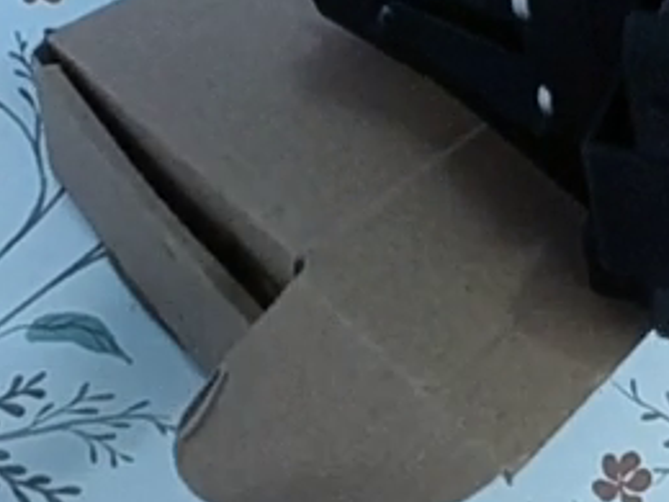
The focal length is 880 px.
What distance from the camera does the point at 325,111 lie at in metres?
0.170

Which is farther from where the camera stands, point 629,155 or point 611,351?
point 611,351

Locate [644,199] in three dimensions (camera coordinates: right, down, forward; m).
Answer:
(0.042, -0.007, 0.114)

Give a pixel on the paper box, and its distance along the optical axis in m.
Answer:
(266, 91), 0.174 m

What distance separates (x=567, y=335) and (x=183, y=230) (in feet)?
0.263

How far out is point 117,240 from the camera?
8.33 inches

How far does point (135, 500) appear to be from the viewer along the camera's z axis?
203mm

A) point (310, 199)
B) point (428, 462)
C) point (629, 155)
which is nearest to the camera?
point (629, 155)

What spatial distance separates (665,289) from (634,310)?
0.060 ft

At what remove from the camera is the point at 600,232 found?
0.410 feet

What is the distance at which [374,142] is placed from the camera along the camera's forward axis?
0.539ft

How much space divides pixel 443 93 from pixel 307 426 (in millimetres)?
71

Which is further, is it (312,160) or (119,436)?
(119,436)

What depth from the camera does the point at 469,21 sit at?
6.61 inches

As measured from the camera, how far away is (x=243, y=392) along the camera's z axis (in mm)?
149

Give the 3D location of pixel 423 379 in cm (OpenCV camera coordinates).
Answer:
(1.4, 2.0, 13.5)

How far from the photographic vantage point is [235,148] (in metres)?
0.166

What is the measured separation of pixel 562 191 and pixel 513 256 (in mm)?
18
